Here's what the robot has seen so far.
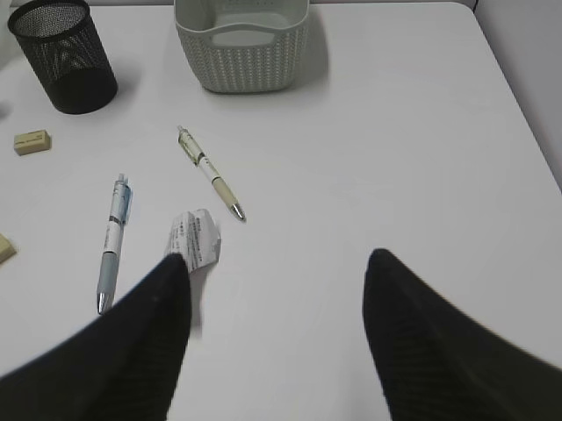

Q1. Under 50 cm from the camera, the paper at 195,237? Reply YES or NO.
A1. YES

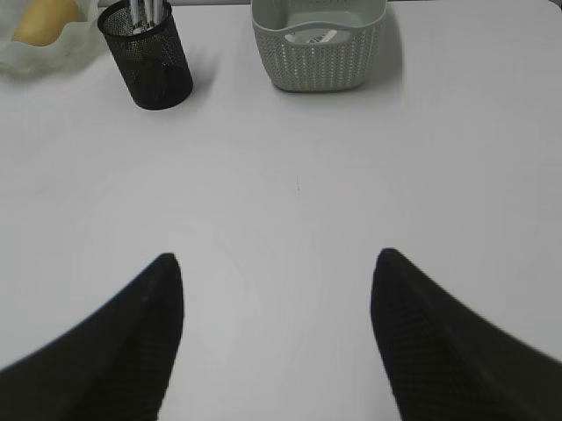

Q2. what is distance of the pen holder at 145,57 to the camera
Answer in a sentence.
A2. The camera is 46.4 cm from the pen holder at 145,57.

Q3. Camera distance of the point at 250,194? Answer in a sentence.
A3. The depth is 42.4 cm.

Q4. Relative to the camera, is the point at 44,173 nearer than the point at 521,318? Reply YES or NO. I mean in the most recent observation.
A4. NO

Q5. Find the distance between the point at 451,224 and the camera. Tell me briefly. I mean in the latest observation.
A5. Estimated at 37.9 cm.

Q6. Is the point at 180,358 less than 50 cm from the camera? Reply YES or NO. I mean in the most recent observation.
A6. YES

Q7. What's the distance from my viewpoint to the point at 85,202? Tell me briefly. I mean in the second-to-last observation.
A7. 42.1 cm or so.

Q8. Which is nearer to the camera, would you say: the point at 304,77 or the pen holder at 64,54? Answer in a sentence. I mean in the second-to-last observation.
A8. It looks like the pen holder at 64,54 is nearer.

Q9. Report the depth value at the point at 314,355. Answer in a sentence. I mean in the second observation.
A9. I'd estimate 32.3 cm.

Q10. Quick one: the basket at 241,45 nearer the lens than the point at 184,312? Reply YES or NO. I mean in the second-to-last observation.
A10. NO

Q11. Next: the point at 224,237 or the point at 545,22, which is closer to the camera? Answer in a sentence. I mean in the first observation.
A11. The point at 224,237 is in front.

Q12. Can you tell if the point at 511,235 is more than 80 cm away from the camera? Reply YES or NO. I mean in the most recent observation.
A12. NO

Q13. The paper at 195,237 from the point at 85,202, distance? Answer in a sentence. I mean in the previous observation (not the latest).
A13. It comes to 13.6 cm.

